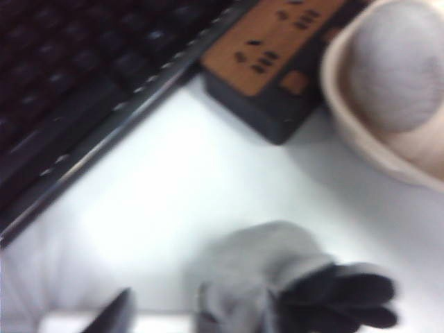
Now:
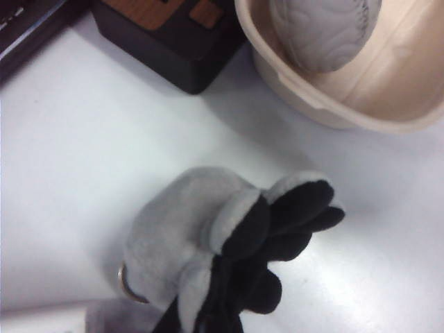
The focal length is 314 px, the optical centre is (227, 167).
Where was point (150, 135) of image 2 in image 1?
[239, 178]
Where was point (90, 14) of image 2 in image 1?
[197, 78]
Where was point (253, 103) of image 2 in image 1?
[329, 155]
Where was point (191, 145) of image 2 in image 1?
[272, 189]
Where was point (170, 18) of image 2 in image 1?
[265, 86]
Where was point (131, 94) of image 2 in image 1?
[225, 142]
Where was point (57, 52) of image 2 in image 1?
[171, 107]
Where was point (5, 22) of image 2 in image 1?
[141, 86]
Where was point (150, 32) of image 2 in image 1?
[249, 98]
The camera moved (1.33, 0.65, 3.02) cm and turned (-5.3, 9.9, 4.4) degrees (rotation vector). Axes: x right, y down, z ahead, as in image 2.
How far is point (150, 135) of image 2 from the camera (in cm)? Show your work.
Same point in image 1: (239, 178)
Lens distortion: small
With the camera's turn undone = (239, 178) rotated by (5.3, -9.9, -4.4) degrees = (184, 150)
Shift in x = 184 - 150 = 34 px
Pixels from centre = 184 - 227 = -43 px
Depth = (focal length × move right - pixels from centre × move ahead) / shift = (314 × 1.33 - (-43) × 3.02) / 34 = (417.62 - (-129.86)) / 34 = 547.48 / 34 = 16.1 cm
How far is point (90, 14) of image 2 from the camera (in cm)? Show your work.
Same point in image 1: (197, 78)
Lens distortion: small
With the camera's turn undone = (197, 78) rotated by (5.3, -9.9, -4.4) degrees = (130, 47)
Shift in x = 130 - 90 = 40 px
Pixels from centre = 130 - 227 = -97 px
Depth = (focal length × move right - pixels from centre × move ahead) / shift = (314 × 1.33 - (-97) × 3.02) / 40 = (417.62 - (-292.94)) / 40 = 710.56 / 40 = 17.8 cm
